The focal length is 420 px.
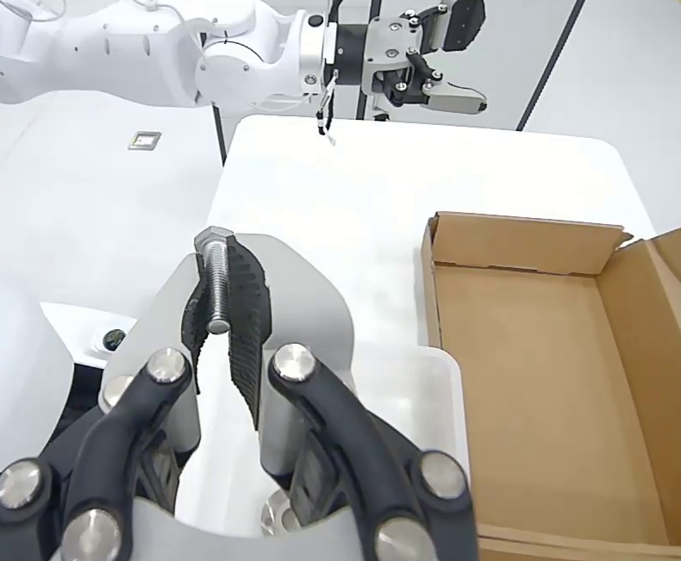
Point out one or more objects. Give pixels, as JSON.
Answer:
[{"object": "hex bolt", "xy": [215, 294]}]

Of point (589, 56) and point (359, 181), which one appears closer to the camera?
point (359, 181)

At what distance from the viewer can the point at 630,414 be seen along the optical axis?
0.46 meters

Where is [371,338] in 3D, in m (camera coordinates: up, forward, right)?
(-0.064, 0.477, 0.028)

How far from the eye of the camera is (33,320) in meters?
0.37

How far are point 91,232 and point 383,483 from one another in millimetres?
1563

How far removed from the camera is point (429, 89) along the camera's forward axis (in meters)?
0.38

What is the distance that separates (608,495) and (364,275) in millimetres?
313

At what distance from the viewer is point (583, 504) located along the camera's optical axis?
1.340 feet

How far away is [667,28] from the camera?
2395mm

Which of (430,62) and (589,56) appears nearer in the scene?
(430,62)

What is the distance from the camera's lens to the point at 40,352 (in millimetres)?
377

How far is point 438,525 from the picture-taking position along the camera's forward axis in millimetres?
71

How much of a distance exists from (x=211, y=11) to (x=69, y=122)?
1.75m

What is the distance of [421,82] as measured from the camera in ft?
1.26

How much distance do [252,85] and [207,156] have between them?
129.1 cm

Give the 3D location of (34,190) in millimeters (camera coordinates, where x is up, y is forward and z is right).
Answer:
(356, 1422, -1207)

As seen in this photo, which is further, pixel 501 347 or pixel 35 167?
pixel 35 167
